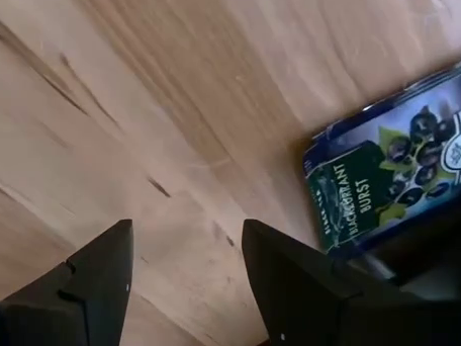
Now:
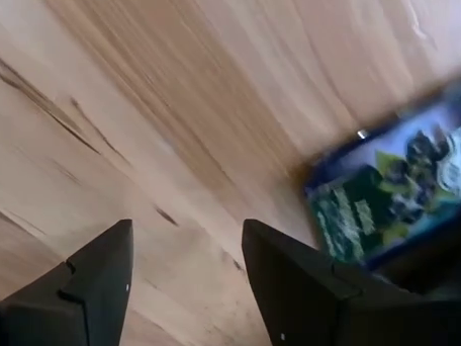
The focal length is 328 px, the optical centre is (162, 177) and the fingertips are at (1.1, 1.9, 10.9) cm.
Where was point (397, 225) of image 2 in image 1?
[395, 205]
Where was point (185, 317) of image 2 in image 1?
[175, 293]
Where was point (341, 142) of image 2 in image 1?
[344, 115]
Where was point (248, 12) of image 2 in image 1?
out of view
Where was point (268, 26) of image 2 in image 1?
out of view
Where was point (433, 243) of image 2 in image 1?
[429, 224]
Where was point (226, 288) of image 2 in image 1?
[218, 264]
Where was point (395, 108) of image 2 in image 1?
[403, 82]
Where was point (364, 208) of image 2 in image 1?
[363, 187]
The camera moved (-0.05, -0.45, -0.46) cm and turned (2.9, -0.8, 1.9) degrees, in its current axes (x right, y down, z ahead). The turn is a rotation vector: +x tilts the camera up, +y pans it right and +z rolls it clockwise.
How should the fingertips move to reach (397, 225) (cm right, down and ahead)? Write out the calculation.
Same point in image 1: (395, 205)
Lens distortion: small
Without the rotation = (395, 205) rotated by (-2.9, 0.8, -1.9) degrees = (404, 214)
Shift in y = 214 - 225 = -11 px
Pixels from centre = 214 - 177 = 37 px
Depth = (focal length * move down - pixels from centre * move ahead) / shift = (328 * (-0.45) - 37 * (-0.46)) / (-11) = (-147.6 - (-17.02)) / (-11) = -130.58 / (-11) = 11.9 cm
Right of the camera: about 8.7 cm
Down from the camera: about 1.8 cm
From the fingertips = (right, down, depth) - fingertips = (8.7, 1.8, 11.9) - (1.1, 1.9, 10.9) = (7.6, -0.1, 1.0) cm
Would closing now pinch that exact spot? no
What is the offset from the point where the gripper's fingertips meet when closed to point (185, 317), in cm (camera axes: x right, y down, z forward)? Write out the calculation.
Same point in image 1: (175, 293)
Lens distortion: small
Without the rotation = (175, 293) rotated by (-2.9, 0.8, -1.9) degrees = (184, 312)
Shift in y = 312 - 317 = -5 px, too small to triangulate
Depth: about 13.3 cm
Right of the camera = (x - centre x) * depth / focal length = (185 - 162) * 13.3 / 328 = 0.9 cm
Down from the camera = (y - centre y) * depth / focal length = (317 - 177) * 13.3 / 328 = 5.7 cm
From the fingertips = (right, down, depth) - fingertips = (0.9, 5.7, 13.3) - (1.1, 1.9, 10.9) = (-0.2, 3.8, 2.4) cm
Would closing now pinch that exact spot? no
